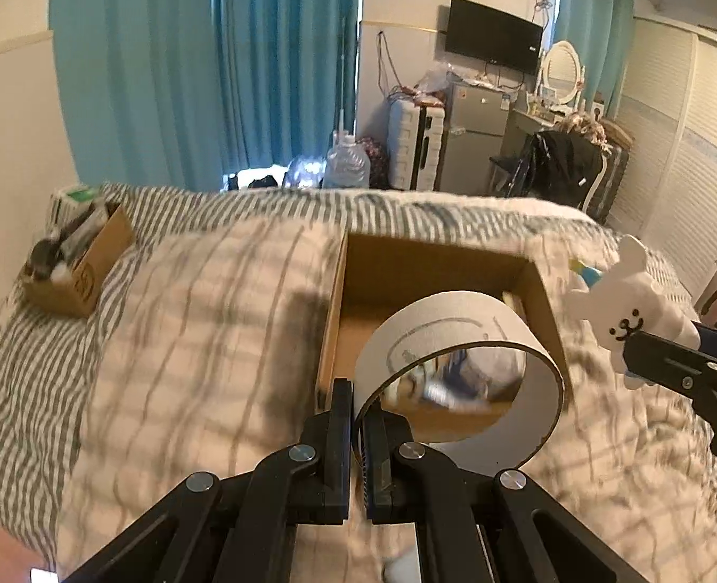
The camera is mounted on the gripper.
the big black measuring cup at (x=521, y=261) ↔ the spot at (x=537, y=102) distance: big black measuring cup not found
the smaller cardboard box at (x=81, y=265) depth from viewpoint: 37.3 cm
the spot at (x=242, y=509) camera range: 5.1 cm
